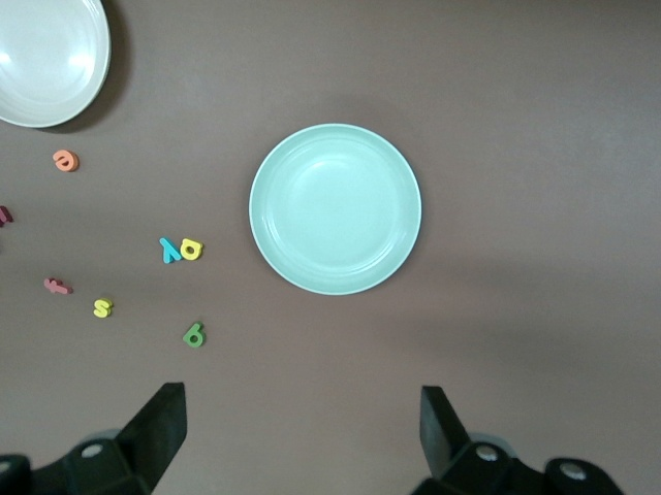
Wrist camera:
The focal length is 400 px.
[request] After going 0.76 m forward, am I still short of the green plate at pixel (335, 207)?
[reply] no
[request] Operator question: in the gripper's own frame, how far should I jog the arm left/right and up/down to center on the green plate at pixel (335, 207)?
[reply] right: 1.6 cm and up: 7.2 cm
